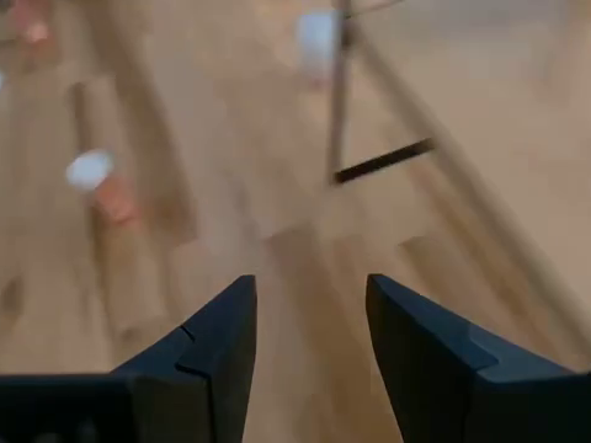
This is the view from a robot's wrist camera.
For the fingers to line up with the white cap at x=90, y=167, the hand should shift 14 cm left.
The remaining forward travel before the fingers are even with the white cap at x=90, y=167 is 18 cm.
